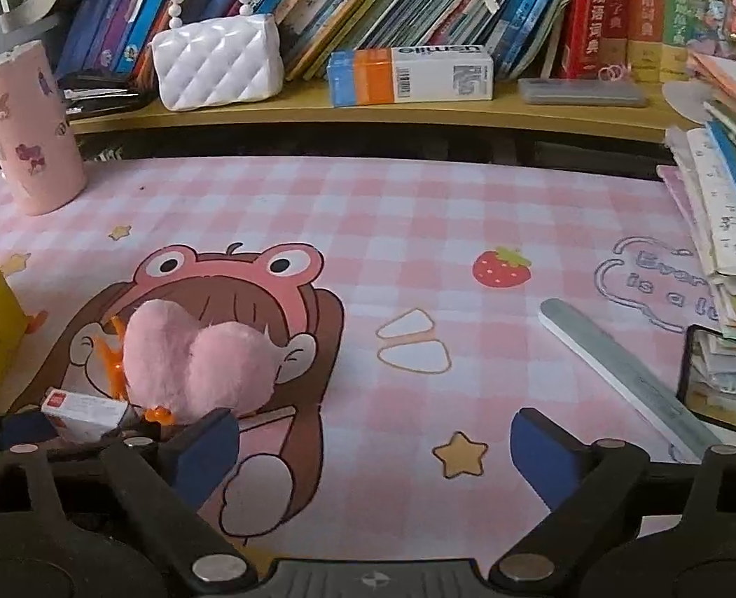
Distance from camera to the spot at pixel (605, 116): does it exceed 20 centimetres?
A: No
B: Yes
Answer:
B
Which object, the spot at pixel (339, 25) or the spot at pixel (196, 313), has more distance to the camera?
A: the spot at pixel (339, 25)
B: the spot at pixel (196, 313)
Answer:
A
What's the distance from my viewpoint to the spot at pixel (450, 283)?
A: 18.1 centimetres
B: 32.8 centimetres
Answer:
B
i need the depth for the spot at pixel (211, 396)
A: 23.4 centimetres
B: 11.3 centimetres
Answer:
A
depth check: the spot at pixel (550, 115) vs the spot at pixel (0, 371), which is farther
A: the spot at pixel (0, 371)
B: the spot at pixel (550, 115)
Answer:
B
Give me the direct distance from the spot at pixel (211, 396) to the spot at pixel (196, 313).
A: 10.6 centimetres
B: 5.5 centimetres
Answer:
A
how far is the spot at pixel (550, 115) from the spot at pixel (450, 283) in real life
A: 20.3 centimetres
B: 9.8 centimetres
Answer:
A
